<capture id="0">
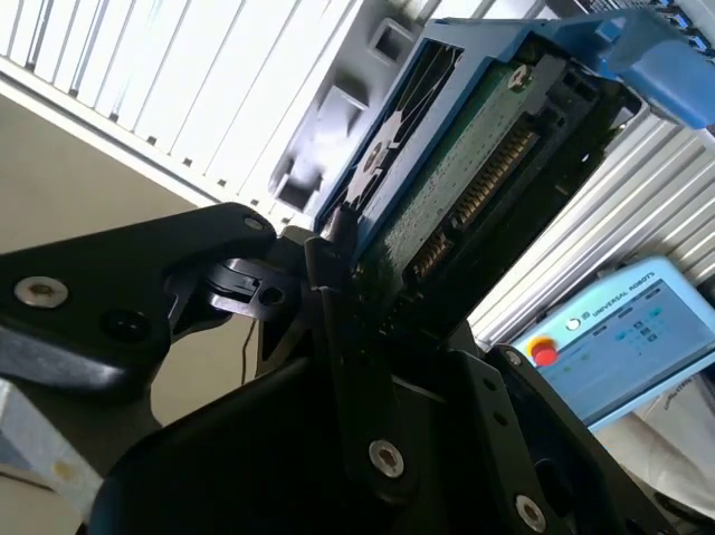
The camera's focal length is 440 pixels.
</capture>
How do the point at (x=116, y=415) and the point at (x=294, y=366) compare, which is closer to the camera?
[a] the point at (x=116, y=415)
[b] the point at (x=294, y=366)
a
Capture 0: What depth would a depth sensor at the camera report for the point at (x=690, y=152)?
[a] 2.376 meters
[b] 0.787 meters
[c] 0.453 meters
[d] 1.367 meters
c
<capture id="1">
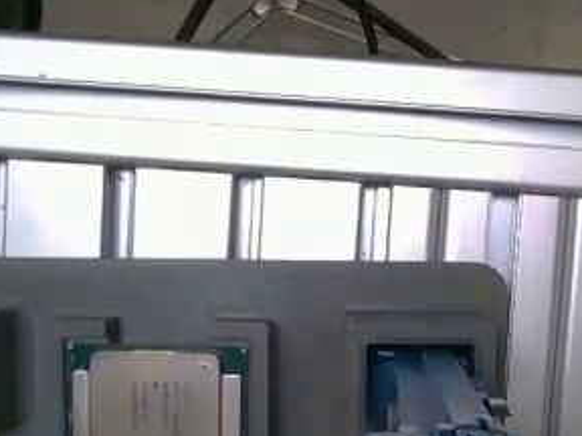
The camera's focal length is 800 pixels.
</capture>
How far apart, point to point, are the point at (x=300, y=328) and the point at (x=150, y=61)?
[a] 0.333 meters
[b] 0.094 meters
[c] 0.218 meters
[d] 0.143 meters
b
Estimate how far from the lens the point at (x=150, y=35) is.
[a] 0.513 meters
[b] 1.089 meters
b
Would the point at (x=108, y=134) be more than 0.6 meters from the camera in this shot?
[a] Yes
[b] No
b
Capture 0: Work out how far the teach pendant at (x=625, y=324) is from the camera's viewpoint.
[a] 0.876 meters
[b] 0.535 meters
b
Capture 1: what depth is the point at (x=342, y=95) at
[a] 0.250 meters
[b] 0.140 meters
a
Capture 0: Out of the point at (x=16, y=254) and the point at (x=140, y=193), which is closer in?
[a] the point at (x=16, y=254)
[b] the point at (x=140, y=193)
a
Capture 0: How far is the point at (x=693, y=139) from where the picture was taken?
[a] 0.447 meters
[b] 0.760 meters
a
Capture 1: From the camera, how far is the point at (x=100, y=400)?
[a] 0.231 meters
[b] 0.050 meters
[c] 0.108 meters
a
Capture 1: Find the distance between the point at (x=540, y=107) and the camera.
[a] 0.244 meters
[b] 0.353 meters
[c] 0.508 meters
a
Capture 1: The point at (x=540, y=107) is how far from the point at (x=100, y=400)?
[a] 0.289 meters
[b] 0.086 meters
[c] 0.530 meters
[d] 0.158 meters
d
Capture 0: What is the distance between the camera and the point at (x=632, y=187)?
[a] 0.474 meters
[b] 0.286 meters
a
